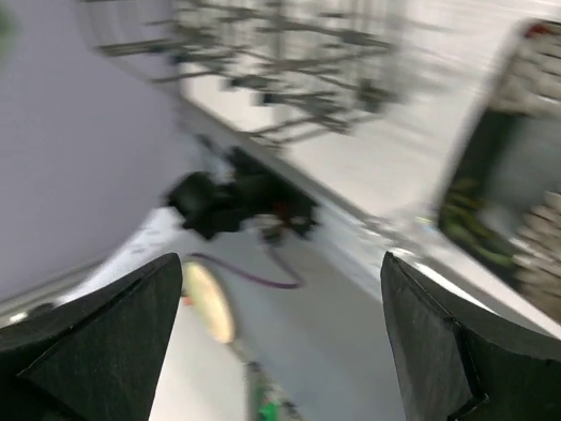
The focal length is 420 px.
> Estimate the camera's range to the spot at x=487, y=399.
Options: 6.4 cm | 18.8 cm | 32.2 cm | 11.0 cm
6.4 cm
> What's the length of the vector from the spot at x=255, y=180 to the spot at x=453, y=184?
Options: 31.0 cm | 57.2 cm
31.0 cm
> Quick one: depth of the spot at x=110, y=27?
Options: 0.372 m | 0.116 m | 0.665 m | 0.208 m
0.665 m
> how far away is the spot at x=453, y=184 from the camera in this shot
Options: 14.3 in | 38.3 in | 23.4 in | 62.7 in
14.3 in
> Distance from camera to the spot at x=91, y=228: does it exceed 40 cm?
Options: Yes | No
Yes
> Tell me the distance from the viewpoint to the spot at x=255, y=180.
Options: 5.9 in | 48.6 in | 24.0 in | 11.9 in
24.0 in
